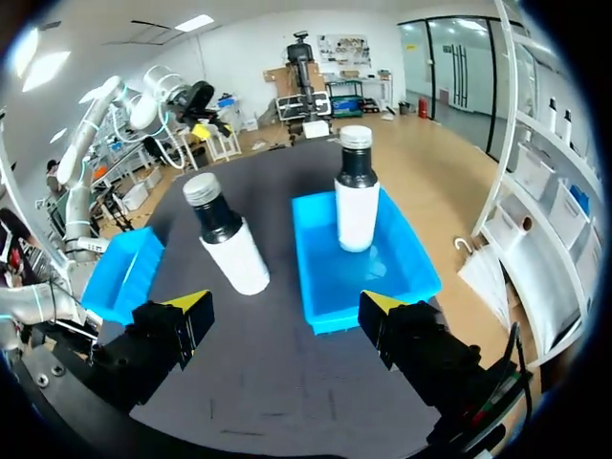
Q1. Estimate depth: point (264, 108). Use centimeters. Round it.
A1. 367 centimeters.

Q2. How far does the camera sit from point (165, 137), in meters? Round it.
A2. Point (165, 137) sits about 0.52 meters away.

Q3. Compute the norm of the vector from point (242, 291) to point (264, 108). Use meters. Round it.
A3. They're about 4.22 meters apart.

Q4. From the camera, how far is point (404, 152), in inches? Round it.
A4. Roughly 83 inches.

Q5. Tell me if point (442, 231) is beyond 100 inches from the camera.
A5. No

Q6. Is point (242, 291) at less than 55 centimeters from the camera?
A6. Yes

